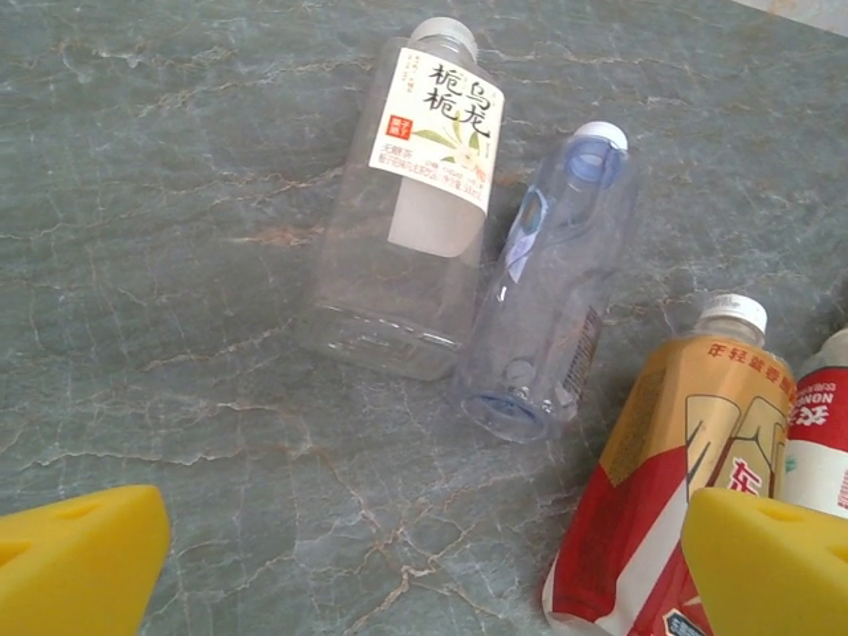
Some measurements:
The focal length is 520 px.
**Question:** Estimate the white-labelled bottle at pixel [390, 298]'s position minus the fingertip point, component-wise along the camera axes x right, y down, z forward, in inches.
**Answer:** (-0.5, -1.7, 4.3)

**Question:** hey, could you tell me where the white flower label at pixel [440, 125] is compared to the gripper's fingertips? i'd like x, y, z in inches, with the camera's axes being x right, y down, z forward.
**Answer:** (0.4, -4.9, 5.7)

